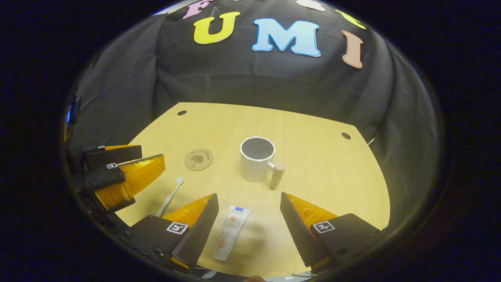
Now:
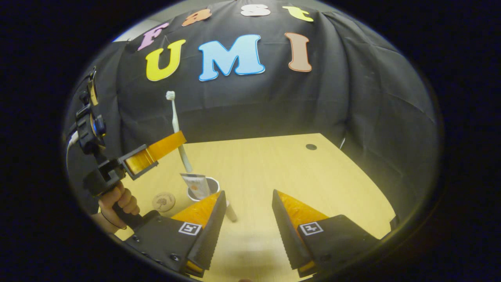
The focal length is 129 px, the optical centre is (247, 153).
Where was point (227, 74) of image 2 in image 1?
[282, 49]
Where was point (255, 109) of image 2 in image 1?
[303, 87]
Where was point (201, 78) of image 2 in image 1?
[254, 48]
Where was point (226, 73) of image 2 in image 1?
[281, 48]
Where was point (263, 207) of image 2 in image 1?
[297, 177]
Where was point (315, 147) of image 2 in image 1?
[349, 137]
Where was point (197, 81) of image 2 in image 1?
[249, 49]
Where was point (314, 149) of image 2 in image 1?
[348, 138]
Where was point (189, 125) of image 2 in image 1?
[233, 87]
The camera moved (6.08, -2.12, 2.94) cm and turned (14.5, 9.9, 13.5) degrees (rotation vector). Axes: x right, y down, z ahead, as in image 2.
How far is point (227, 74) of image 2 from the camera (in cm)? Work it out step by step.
Same point in image 1: (282, 49)
Lens distortion: too large to triangulate
Estimated depth ≈ 50.3 cm
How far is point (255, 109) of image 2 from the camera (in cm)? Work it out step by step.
Same point in image 1: (303, 87)
Lens distortion: too large to triangulate
Estimated depth ≈ 59.4 cm
